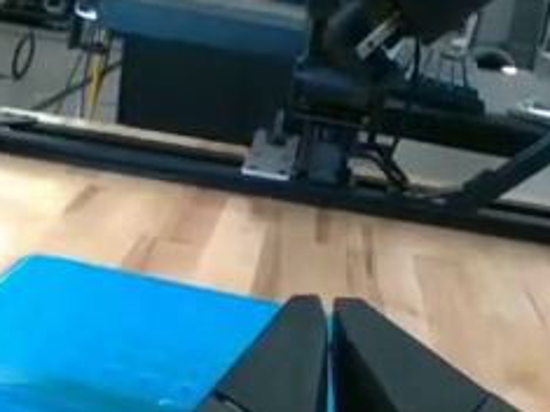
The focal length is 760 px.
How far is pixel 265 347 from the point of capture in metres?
0.088

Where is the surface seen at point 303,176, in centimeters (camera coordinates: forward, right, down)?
(68.5, 2.5, -2.7)

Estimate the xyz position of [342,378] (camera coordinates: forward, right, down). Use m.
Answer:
(0.091, 0.008, 0.021)

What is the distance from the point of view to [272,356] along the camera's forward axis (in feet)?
0.279

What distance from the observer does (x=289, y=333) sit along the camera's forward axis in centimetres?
9.2

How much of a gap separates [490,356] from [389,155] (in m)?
0.286

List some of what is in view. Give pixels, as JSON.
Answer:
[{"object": "supply box", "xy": [90, 364]}]

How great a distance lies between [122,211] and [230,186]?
11.7 cm

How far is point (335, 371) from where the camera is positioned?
93 mm

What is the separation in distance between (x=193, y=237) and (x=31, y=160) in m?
0.183

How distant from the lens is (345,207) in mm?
672

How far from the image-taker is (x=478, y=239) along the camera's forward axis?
2.137ft

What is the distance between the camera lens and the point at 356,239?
613 millimetres

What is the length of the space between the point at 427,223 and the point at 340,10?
200 millimetres

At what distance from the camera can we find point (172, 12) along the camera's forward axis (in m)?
0.794
